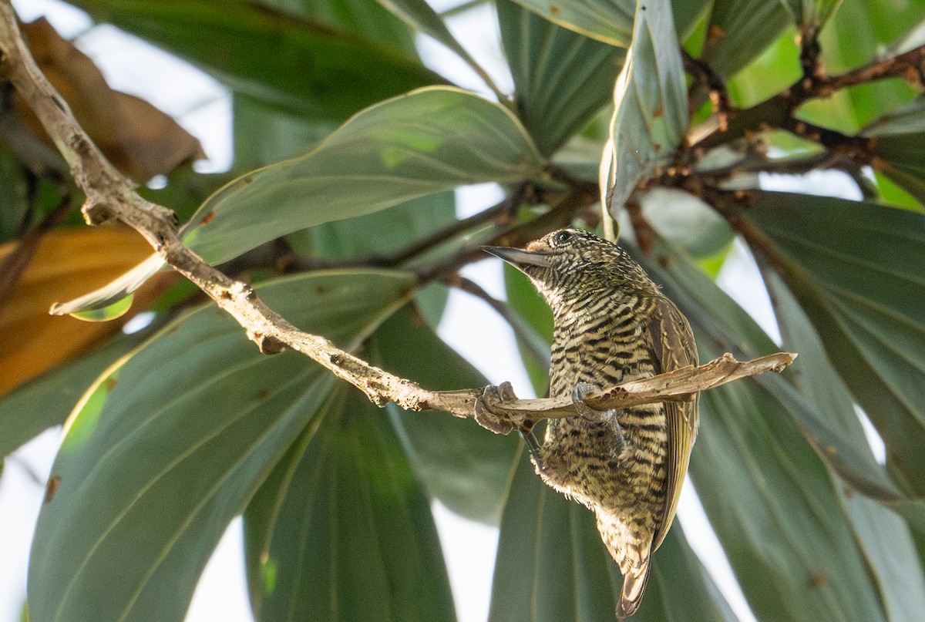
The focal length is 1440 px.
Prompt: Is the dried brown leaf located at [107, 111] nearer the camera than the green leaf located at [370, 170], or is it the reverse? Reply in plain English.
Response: Comparing the dried brown leaf located at [107, 111] with the green leaf located at [370, 170], the nearer to the camera is the green leaf.

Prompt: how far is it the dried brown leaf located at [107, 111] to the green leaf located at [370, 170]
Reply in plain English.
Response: distance from the dried brown leaf located at [107, 111] to the green leaf located at [370, 170] is roughly 4.4 inches

